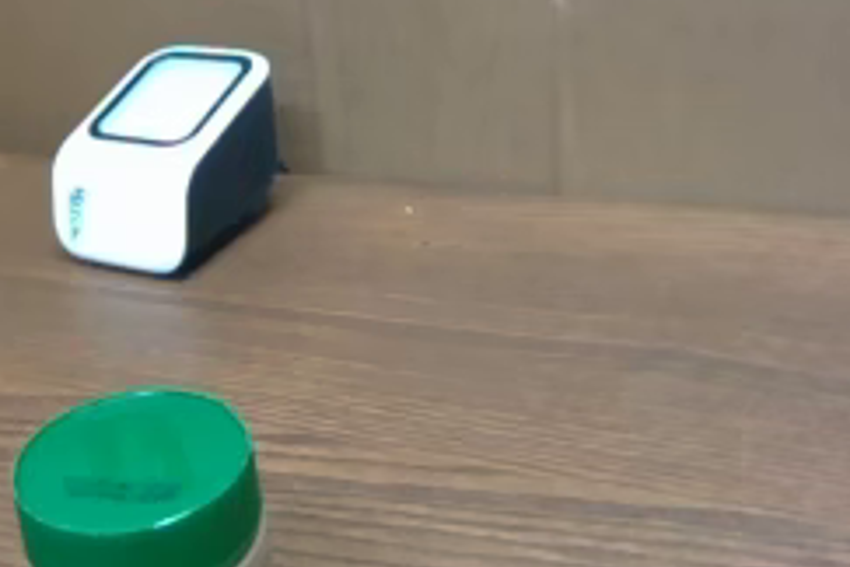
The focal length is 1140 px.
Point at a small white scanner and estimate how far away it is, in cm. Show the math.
Pixel: (166, 166)
Edges: (54, 161), (278, 161)
Size in pixels = 278 − 54 = 224 px
True size ≈ 12.4 cm
Distance = focal length × true size ÷ size in pixels = 1140 × 12.4 ÷ 224 = 63.1 cm
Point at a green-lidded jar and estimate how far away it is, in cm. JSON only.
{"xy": [134, 470], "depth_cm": 30.4}
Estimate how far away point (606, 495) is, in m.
0.403
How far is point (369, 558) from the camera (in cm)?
38.7
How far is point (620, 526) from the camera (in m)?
0.387
